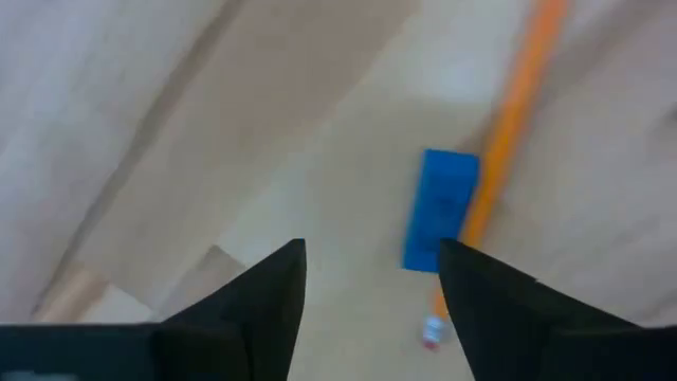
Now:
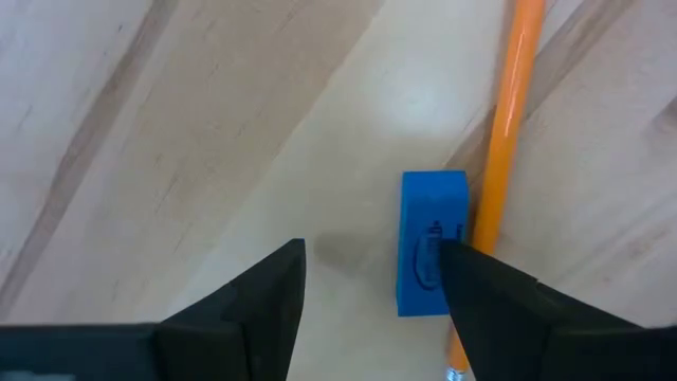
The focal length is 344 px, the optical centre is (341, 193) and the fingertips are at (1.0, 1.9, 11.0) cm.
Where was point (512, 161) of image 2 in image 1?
[516, 145]
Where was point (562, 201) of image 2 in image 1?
[560, 185]
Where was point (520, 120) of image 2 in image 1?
[529, 110]
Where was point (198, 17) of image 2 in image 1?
out of view
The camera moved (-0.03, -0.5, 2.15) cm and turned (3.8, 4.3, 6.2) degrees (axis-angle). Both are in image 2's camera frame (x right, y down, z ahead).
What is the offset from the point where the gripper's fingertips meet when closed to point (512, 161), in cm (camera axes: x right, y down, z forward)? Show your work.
Same point in image 1: (516, 145)
Lens distortion: small
With the camera's turn undone = (516, 145) rotated by (-3.8, -4.3, -6.2) degrees = (479, 153)
Disparity in x = 479 - 512 = -33 px
Pixels from centre = 479 - 341 = 138 px
Depth = (focal length · move right - pixels from centre · move ahead) / disparity = (344 · (-0.03) - 138 · 2.15) / (-33) = (-10.32 - 296.7) / (-33) = -307.02 / (-33) = 9.3 cm
Right of the camera = (x - centre x) · depth / focal length = (512 - 341) · 9.3 / 344 = 4.6 cm
Down from the camera = (y - centre y) · depth / focal length = (161 - 193) · 9.3 / 344 = -0.9 cm
From the fingertips = (right, down, depth) - fingertips = (4.6, -0.9, 9.3) - (1.0, 1.9, 11.0) = (3.6, -2.8, -1.7) cm
Between the fingers? no
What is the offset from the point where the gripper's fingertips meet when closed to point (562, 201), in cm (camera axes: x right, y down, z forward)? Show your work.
Same point in image 1: (560, 185)
Lens distortion: small
With the camera's turn undone = (560, 185) rotated by (-3.8, -4.3, -6.2) degrees = (524, 186)
Disparity in x = 524 - 562 = -38 px
Pixels from centre = 524 - 341 = 183 px
Depth = (focal length · move right - pixels from centre · move ahead) / disparity = (344 · (-0.03) - 183 · 2.15) / (-38) = (-10.32 - 393.45) / (-38) = -403.77 / (-38) = 10.6 cm
Right of the camera = (x - centre x) · depth / focal length = (562 - 341) · 10.6 / 344 = 6.8 cm
Down from the camera = (y - centre y) · depth / focal length = (201 - 193) · 10.6 / 344 = 0.2 cm
From the fingertips = (right, down, depth) - fingertips = (6.8, 0.2, 10.6) - (1.0, 1.9, 11.0) = (5.8, -1.7, -0.4) cm
Between the fingers? no
